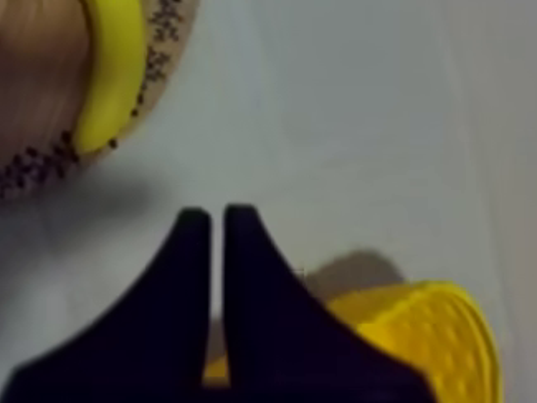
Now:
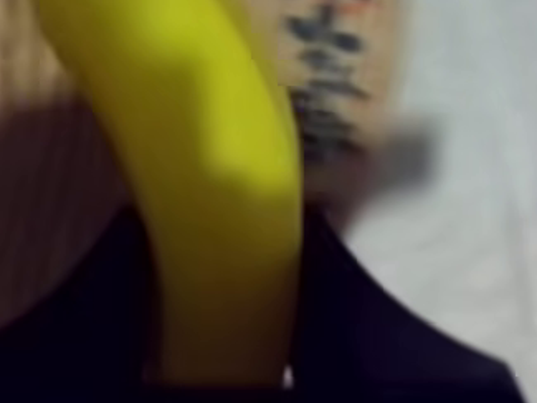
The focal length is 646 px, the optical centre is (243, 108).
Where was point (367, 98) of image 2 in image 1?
[184, 20]
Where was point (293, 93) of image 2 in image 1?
[155, 13]
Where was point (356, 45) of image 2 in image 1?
[180, 0]
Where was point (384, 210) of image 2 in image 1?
[193, 82]
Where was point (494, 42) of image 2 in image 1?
[246, 20]
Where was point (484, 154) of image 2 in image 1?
[242, 69]
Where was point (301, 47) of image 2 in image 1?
out of view
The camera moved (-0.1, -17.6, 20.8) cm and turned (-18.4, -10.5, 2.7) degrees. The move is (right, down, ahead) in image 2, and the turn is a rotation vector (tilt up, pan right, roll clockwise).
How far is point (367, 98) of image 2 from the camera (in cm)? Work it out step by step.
Match in image 1: (184, 20)
Lens distortion: small
Without the rotation = (184, 20) rotated by (18.4, 10.5, -2.7) degrees = (294, -209)
Shift in y = -209 - 98 = -307 px
Pixels from centre = -209 - 108 = -317 px
Depth = (focal length * move down - pixels from centre * move ahead) / shift = (646 * (-17.6) - (-317) * 20.8) / (-307) = (-11369.6 - (-6593.6)) / (-307) = -4776 / (-307) = 15.6 cm
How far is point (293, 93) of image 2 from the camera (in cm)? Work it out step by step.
Match in image 1: (155, 13)
Lens distortion: small
Without the rotation = (155, 13) rotated by (18.4, 10.5, -2.7) degrees = (262, -214)
Shift in y = -214 - 93 = -307 px
Pixels from centre = -214 - 108 = -322 px
Depth = (focal length * move down - pixels from centre * move ahead) / shift = (646 * (-17.6) - (-322) * 20.8) / (-307) = (-11369.6 - (-6697.6)) / (-307) = -4672 / (-307) = 15.2 cm
